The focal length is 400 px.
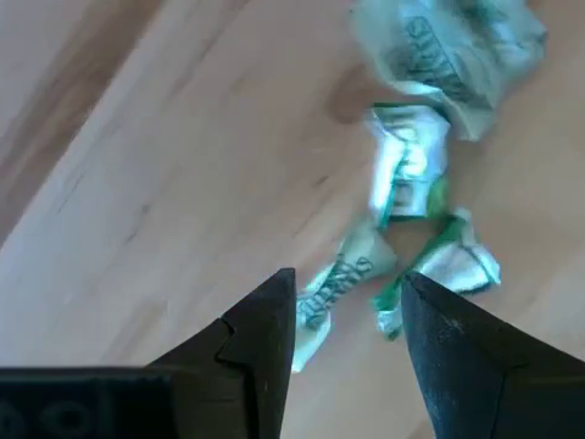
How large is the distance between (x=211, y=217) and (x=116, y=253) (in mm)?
35

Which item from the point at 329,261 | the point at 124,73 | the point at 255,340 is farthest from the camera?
the point at 329,261

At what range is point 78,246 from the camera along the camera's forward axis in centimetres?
14.0

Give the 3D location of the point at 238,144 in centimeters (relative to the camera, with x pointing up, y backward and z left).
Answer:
(2.5, -13.6, 1.8)

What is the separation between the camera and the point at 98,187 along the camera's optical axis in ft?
0.445

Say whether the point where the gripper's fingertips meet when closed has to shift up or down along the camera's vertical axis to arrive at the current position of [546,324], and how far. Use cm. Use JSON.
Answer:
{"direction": "down", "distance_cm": 2.8}

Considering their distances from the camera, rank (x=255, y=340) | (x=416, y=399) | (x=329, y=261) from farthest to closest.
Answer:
(x=416, y=399)
(x=329, y=261)
(x=255, y=340)

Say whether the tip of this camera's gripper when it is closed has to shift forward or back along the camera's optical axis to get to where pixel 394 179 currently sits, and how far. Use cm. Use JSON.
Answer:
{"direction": "forward", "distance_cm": 2.9}

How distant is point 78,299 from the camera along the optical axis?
14.5 centimetres

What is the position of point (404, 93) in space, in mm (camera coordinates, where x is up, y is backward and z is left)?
(43, -134, -38)

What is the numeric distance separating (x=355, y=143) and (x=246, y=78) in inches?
1.68

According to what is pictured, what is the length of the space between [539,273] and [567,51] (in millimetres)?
89

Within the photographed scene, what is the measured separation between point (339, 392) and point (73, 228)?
0.398 ft

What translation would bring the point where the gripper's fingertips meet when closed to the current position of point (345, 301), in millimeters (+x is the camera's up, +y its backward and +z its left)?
(-13, -47, -4)

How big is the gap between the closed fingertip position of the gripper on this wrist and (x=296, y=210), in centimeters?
4.6

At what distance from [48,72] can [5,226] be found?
52mm

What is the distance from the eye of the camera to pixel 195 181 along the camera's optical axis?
0.453 feet

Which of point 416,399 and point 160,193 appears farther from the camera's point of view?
point 416,399

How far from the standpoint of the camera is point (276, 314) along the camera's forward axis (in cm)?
7.8

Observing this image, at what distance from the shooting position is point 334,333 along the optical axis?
6.26 inches

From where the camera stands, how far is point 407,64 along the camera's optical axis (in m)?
0.127

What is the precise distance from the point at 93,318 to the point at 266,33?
0.117 m

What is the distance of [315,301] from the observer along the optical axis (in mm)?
141

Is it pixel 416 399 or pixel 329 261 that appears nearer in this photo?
pixel 329 261

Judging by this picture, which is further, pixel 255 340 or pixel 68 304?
pixel 68 304

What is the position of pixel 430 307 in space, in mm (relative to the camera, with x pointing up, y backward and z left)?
(-19, -83, -30)

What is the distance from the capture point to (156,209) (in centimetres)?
13.9
